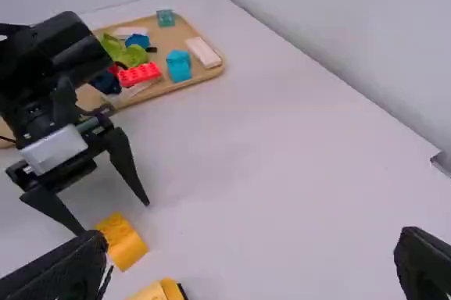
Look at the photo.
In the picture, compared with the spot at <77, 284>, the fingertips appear higher.
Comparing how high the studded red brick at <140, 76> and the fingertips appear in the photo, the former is higher.
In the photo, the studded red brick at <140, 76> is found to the left of the gripper.
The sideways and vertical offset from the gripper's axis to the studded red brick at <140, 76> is 17.9 centimetres left and 5.8 centimetres down.
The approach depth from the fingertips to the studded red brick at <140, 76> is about 40.7 centimetres.
